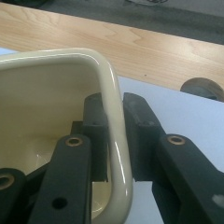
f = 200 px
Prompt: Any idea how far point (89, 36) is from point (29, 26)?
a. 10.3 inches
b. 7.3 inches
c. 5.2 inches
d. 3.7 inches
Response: d.

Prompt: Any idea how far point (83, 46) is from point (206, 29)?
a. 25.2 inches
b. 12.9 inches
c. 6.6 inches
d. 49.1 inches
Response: d.

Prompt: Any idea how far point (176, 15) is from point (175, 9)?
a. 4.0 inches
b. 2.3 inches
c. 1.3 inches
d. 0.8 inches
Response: b.

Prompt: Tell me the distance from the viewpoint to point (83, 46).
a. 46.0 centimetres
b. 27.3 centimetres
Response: b.

